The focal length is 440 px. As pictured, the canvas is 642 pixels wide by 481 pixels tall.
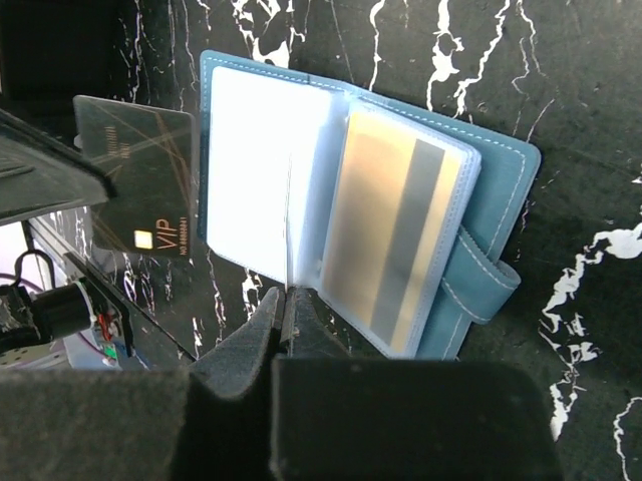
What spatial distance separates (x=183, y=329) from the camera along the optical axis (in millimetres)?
375

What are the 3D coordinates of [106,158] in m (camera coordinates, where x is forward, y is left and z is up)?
(0.208, 0.104, 0.040)

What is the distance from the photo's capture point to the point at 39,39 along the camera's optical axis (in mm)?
285

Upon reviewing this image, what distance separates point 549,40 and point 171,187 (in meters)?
0.172

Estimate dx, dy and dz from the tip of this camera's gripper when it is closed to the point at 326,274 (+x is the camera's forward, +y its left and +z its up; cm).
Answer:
(5.8, -1.5, 0.3)

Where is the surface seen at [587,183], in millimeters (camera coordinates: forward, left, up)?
(132, -80, 17)

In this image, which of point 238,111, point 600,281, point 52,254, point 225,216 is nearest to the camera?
point 600,281

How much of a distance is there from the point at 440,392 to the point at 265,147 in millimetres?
177

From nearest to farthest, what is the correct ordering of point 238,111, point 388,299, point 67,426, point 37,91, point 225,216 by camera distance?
point 67,426
point 388,299
point 238,111
point 225,216
point 37,91

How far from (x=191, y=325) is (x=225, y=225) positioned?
167 millimetres

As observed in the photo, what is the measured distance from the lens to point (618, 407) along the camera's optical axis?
0.141m

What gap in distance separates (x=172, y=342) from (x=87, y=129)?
0.257 metres

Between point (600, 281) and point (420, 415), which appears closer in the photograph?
point (420, 415)

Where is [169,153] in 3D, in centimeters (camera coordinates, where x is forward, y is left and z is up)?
(20.8, 7.3, 4.2)

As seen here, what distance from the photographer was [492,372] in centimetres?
3.4

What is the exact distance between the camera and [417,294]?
16.3cm

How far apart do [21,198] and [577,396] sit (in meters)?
0.255

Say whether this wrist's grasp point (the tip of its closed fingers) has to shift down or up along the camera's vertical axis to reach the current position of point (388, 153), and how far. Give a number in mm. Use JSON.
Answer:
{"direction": "up", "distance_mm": 51}

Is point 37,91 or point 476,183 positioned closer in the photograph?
point 476,183

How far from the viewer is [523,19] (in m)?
0.132

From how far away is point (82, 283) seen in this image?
1.782 ft

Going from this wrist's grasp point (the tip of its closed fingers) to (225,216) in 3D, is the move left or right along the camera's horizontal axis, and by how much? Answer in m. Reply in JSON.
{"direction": "left", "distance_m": 0.038}

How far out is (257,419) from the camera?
5.2cm

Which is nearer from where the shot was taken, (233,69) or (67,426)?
(67,426)

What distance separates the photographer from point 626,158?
0.123 metres

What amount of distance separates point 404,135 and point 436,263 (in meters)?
0.046

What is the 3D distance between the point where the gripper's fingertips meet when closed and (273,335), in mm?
52
